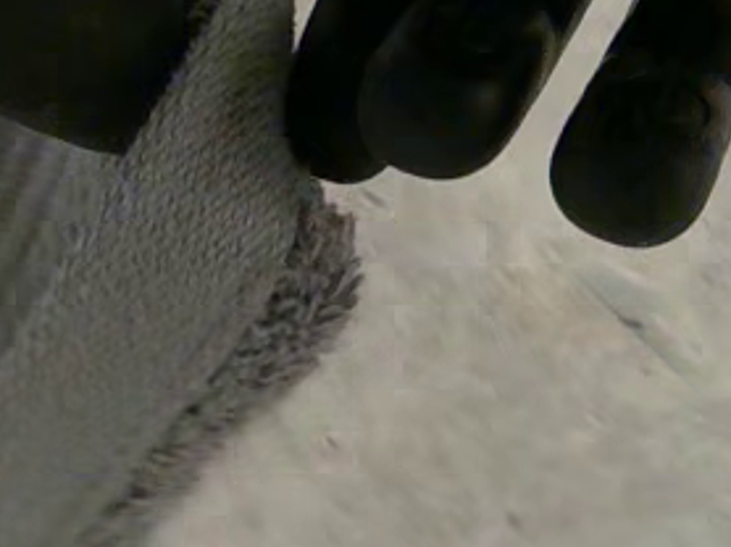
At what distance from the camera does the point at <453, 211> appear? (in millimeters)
573

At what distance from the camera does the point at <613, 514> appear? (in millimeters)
532

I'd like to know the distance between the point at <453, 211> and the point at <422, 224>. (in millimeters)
19

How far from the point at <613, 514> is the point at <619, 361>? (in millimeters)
77

